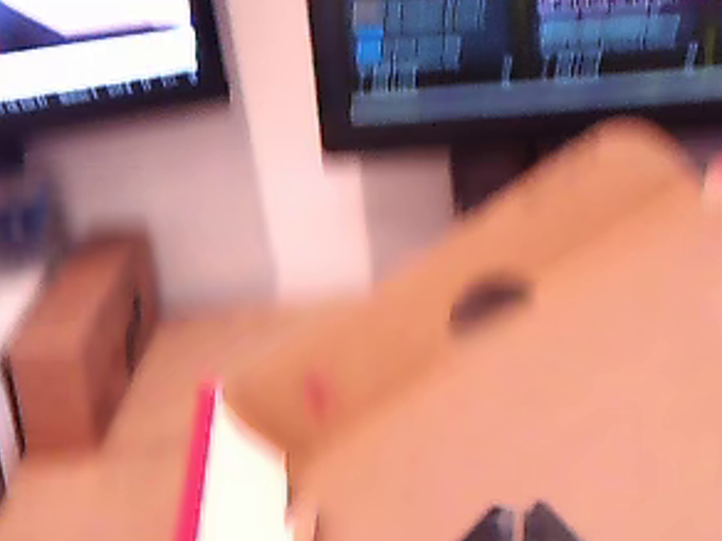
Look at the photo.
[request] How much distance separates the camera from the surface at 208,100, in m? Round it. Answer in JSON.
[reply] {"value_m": 0.56}
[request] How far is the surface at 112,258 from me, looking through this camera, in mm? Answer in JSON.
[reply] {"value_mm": 574}
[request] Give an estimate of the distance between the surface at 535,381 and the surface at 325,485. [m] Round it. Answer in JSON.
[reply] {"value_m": 0.09}
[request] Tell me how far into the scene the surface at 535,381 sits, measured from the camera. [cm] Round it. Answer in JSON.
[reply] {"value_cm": 38}
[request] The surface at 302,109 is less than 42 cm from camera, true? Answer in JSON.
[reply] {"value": false}
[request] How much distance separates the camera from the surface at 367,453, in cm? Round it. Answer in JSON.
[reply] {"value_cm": 42}
